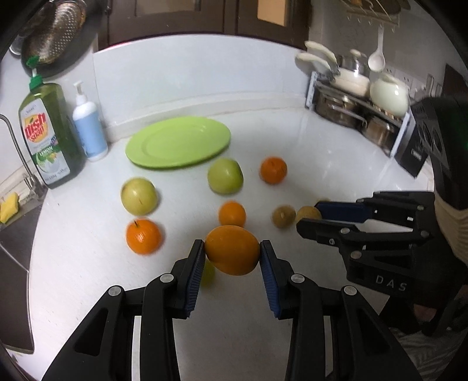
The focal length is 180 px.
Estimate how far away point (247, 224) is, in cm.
21.7
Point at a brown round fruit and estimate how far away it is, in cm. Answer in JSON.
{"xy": [283, 216], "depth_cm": 19.9}
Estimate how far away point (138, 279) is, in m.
0.158
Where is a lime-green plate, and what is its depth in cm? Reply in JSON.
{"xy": [186, 140], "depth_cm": 35.6}
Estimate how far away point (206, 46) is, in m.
0.339
